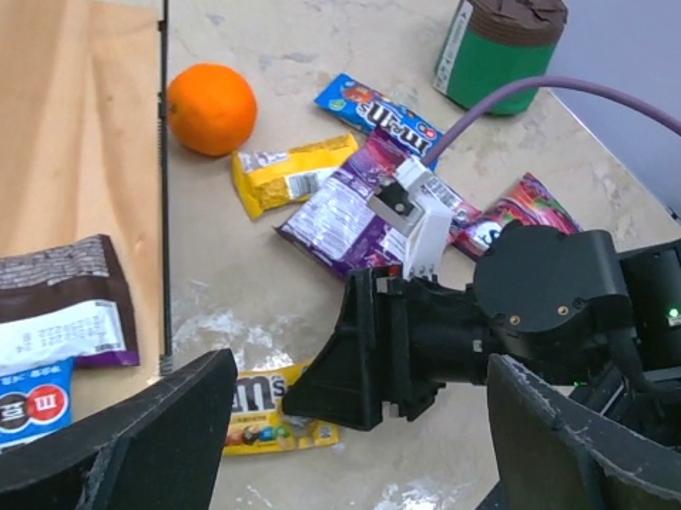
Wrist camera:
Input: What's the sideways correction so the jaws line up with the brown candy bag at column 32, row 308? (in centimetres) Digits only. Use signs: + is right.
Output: -13.5
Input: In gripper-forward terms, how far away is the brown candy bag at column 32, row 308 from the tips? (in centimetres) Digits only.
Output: 5.7
